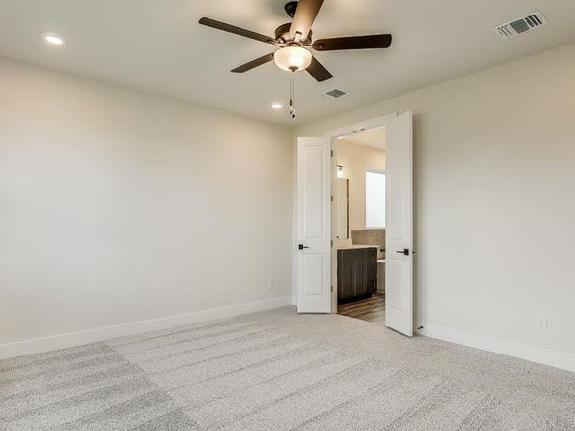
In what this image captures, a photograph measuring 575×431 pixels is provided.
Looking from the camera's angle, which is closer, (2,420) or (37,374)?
(2,420)

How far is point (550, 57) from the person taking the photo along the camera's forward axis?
10.7 ft

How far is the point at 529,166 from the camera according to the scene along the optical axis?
336 cm

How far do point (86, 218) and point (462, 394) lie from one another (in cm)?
392

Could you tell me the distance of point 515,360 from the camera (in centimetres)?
325

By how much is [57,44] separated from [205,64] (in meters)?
1.26

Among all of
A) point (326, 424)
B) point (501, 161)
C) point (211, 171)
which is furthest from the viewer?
point (211, 171)

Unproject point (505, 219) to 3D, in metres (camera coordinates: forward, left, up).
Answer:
(3.50, -2.15, -0.04)

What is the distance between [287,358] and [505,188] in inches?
106

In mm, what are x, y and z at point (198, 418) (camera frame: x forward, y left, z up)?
(2249, 582, -1332)

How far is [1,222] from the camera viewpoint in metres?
3.34

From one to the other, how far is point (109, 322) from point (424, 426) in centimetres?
336

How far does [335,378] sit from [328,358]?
16.5 inches

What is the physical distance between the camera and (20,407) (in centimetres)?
239

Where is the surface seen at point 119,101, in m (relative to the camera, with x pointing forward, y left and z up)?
(4.09, 1.91, 1.29)

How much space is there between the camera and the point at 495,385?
107 inches

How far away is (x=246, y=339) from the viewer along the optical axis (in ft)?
12.6

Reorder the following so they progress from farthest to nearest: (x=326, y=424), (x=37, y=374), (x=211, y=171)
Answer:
(x=211, y=171)
(x=37, y=374)
(x=326, y=424)

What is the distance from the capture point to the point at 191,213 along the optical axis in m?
4.64

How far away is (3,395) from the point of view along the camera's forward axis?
8.37 ft

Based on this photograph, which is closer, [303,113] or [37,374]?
[37,374]

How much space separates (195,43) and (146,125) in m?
1.53

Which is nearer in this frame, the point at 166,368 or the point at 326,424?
the point at 326,424
